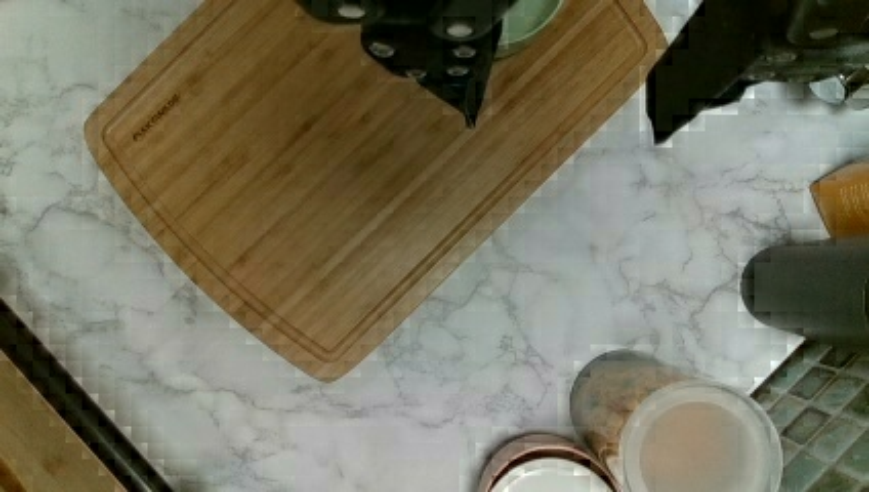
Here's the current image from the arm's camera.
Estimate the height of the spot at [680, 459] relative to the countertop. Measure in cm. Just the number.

15.2

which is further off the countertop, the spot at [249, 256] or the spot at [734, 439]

spot at [734, 439]

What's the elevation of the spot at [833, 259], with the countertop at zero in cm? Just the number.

10.8

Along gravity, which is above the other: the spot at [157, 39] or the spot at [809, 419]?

spot at [809, 419]

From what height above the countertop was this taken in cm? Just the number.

53.5

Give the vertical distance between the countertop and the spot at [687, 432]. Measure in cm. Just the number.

15.2

